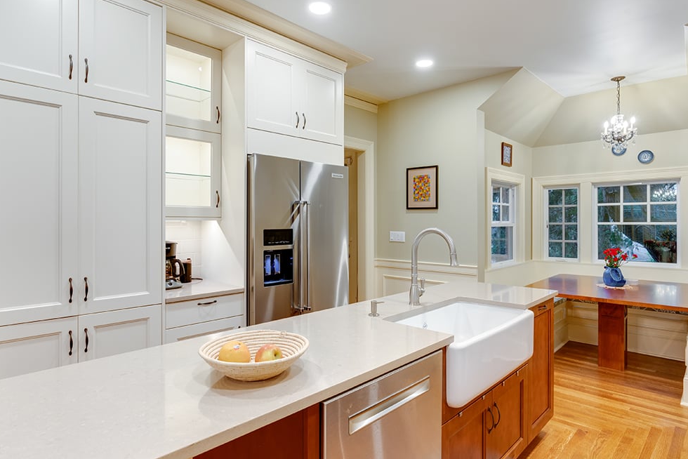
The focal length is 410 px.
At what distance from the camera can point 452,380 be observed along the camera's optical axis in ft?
4.90

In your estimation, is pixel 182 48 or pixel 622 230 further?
pixel 622 230

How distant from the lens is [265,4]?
2587 millimetres

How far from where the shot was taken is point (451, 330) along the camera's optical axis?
85.9 inches

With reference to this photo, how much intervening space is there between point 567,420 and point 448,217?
1977 mm

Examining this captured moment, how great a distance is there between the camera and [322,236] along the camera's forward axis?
3024mm

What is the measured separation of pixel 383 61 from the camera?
3.44m

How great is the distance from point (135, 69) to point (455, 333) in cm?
222

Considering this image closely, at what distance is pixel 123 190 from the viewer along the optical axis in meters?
2.22

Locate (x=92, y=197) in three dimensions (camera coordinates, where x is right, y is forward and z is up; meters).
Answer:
(-1.24, 2.11, 0.16)

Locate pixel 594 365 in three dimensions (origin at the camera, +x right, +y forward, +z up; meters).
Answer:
(2.36, 3.79, -1.28)

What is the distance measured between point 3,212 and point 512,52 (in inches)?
133

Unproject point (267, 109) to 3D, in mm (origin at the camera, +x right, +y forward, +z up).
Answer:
(-518, 2856, 814)

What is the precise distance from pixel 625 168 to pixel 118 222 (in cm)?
485

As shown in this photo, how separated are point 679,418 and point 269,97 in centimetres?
354

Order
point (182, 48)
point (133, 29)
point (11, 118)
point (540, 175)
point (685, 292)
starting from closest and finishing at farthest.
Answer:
point (11, 118) → point (133, 29) → point (182, 48) → point (685, 292) → point (540, 175)

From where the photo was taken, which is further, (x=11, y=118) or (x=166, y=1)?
(x=166, y=1)

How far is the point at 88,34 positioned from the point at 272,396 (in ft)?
6.78

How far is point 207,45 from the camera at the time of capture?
2.86 m

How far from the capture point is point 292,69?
3.01 metres

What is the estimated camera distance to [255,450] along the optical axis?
1.15 meters

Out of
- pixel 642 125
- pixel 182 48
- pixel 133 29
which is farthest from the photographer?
pixel 642 125

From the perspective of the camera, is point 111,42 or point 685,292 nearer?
point 111,42
